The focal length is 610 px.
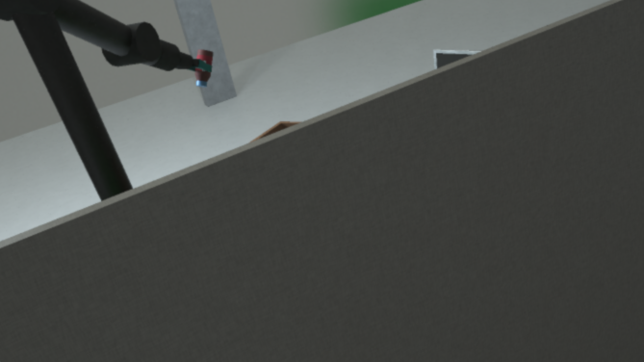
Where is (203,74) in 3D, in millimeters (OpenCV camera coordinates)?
(-332, -298, 1678)

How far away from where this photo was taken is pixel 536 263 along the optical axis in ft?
3.622

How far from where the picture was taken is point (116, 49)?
137.4 cm

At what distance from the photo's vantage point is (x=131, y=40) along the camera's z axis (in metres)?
1.392

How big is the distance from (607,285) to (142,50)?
113.5cm

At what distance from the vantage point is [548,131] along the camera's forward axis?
3.361 feet

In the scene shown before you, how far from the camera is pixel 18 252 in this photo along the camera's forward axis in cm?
65.4

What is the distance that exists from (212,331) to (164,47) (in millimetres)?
915

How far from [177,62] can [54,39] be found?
438 mm

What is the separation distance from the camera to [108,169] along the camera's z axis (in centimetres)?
127.4

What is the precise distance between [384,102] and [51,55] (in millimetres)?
691

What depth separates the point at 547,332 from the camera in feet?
3.860

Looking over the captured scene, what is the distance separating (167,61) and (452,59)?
769 millimetres

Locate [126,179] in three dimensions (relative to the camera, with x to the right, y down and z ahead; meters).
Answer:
(-0.429, -0.003, 1.318)

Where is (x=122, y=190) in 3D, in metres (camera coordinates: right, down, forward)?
(-0.434, 0.020, 1.309)

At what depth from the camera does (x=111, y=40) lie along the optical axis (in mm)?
1333

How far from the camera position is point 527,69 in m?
0.961

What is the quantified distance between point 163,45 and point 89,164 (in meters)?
0.399
